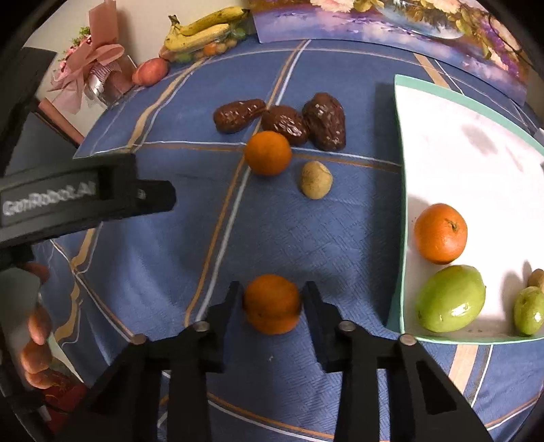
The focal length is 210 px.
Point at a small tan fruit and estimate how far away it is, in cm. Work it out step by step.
Location: (316, 180)
Edge pixels: (300, 173), (330, 188)
Size in the image = sqrt((330 - 300)^2 + (188 - 173)^2) = 34 px
Actual size ≈ 2.3 cm
Distance from the camera = focal length * actual size / size in the image = 210 * 2.3 / 34 = 14.2 cm
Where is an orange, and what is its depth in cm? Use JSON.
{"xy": [272, 307], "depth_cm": 10.6}
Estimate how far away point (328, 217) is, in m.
0.14
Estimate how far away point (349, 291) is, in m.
0.12
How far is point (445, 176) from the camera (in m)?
0.12
